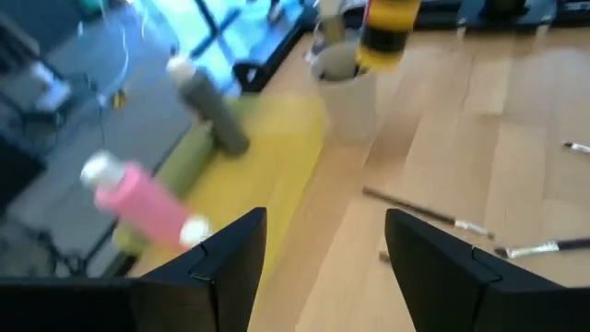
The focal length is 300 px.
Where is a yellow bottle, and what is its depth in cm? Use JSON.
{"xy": [390, 14], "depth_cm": 18.2}
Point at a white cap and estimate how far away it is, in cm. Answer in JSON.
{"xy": [103, 170], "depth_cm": 27.0}
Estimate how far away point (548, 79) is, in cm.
38.5
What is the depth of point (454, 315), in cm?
6.6
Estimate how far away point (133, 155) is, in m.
2.053
